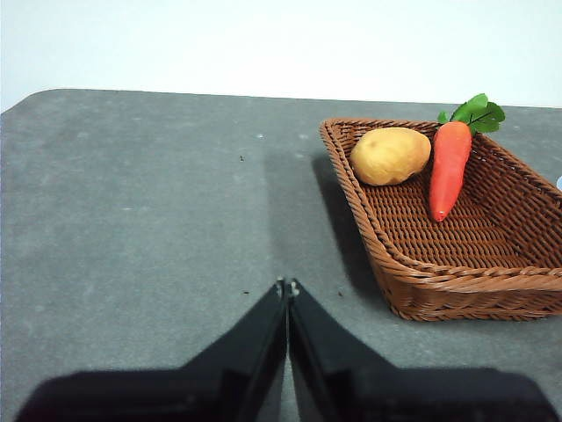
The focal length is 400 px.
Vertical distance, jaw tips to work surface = 123 millimeters
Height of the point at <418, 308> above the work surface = 20 millimeters
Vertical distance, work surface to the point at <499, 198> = 31 millimeters
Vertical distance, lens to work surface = 216 millimeters
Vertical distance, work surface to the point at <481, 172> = 38 millimeters
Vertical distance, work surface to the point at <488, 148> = 60 millimeters
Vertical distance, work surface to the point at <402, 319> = 0 millimeters
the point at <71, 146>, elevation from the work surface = 0 millimeters
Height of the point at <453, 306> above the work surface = 24 millimeters
